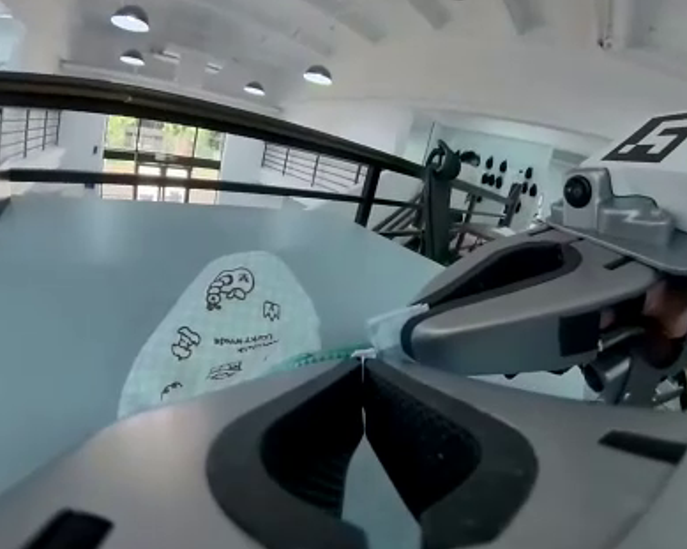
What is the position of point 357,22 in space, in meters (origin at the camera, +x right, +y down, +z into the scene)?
(0.191, -4.618, 3.600)

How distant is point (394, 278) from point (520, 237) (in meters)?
0.373

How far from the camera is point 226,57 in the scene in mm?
4545

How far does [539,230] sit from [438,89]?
5.039 meters

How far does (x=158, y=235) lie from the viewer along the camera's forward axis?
0.418m

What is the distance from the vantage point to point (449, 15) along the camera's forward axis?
293.2cm

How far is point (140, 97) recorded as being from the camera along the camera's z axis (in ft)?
1.595

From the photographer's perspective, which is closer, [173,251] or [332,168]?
[173,251]

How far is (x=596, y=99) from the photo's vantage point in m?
2.371

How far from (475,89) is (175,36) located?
234.54 inches

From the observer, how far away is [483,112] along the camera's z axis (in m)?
3.470

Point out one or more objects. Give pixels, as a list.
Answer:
- pouch (216, 316)

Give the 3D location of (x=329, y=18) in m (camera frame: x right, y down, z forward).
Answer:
(-0.343, -4.640, 3.552)

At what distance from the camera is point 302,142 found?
33.70 inches

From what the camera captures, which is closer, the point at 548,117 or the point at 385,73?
the point at 548,117

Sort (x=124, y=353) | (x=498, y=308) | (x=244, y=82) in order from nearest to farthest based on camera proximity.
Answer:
(x=498, y=308) → (x=124, y=353) → (x=244, y=82)

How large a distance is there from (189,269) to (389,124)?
5.377m

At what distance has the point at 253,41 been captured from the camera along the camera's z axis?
13.791 ft
